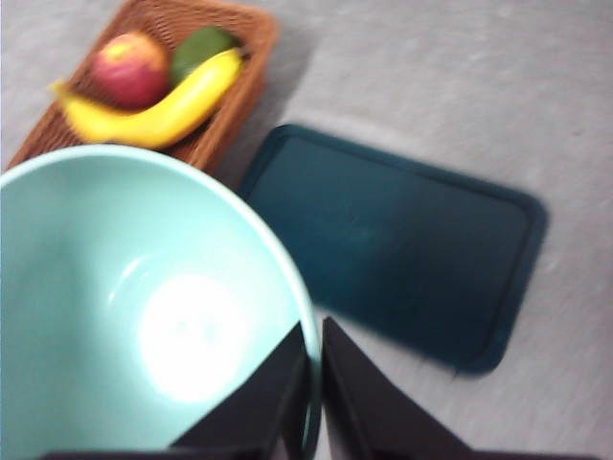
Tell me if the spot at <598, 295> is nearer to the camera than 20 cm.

no

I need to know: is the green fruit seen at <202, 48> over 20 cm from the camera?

yes

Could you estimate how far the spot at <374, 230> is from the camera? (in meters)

Roughly 0.380 m from the viewpoint.

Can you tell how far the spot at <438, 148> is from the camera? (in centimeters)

Around 40.0 cm.

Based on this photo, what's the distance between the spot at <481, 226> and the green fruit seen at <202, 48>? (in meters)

Approximately 0.299 m.

